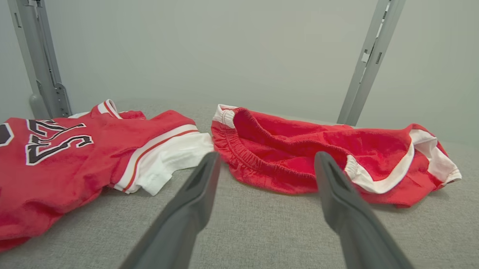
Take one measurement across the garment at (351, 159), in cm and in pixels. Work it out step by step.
True span ≈ 33.8 cm
Edges: (215, 146), (459, 170)
Apparent span = √((459 − 215)² + (170 − 146)²) = 245 px
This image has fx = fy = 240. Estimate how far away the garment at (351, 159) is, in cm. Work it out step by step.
Depth = focal length × true span / apparent span = 240 × 33.8 / 245 = 33.1 cm
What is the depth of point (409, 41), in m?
0.710
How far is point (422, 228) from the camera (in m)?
0.274
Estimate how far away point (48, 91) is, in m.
0.732
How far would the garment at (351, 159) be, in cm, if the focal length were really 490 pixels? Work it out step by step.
Depth = focal length × true span / apparent span = 490 × 33.8 / 245 = 67.6 cm
